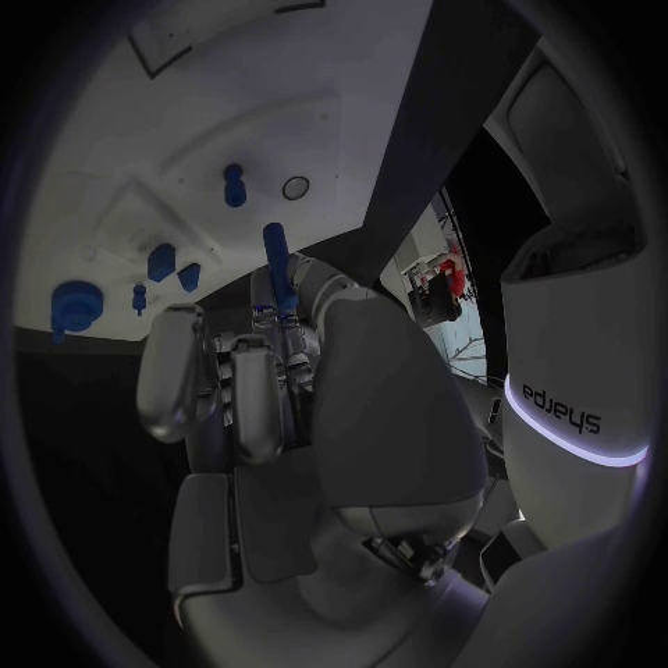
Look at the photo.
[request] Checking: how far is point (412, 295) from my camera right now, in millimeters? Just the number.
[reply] 1750
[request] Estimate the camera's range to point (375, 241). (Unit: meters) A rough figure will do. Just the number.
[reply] 0.31
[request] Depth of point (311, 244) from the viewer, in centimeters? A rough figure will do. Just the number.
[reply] 24
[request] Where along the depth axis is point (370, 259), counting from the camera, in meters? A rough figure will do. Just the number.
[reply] 0.39
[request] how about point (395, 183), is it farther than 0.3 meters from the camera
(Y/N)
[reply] N
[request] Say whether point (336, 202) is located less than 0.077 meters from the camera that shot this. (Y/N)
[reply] N
